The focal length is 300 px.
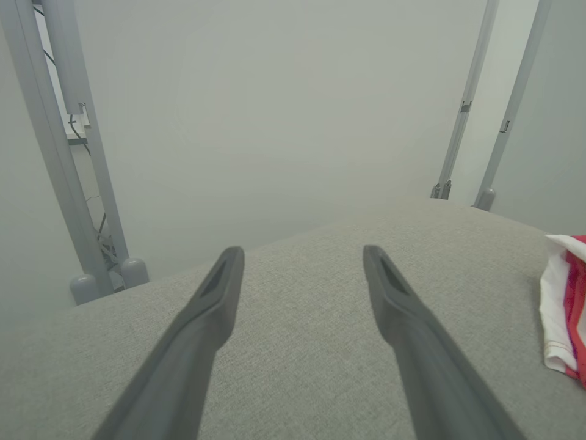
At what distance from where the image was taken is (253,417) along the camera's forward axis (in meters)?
0.170

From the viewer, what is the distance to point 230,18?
1.607ft

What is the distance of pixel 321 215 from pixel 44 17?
0.608 metres

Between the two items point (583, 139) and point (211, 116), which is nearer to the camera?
point (211, 116)

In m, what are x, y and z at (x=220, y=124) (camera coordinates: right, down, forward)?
(-0.129, -0.170, 0.548)

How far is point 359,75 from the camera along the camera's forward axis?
673 mm

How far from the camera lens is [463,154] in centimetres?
101.2

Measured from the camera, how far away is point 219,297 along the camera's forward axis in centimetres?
8.0

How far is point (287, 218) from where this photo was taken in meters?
0.724

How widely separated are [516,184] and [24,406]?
45.12 inches

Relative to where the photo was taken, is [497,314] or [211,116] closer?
[497,314]

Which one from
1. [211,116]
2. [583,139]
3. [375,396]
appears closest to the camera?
[375,396]

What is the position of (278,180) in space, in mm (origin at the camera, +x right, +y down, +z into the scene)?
(-31, -86, 665)

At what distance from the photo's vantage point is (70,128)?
1.423 ft

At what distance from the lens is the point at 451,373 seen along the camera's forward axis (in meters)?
0.057

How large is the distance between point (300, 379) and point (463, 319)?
0.151 metres

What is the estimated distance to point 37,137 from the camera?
0.410 meters

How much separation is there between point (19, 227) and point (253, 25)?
474mm

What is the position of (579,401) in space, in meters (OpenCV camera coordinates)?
(0.191, 0.121, 0.176)

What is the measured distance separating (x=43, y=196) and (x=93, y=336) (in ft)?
1.013

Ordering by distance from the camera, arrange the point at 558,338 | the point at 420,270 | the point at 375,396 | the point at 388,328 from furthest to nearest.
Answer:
the point at 420,270 → the point at 558,338 → the point at 375,396 → the point at 388,328

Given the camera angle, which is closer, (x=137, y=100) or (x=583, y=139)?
(x=137, y=100)

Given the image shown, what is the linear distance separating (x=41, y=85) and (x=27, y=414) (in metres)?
0.401
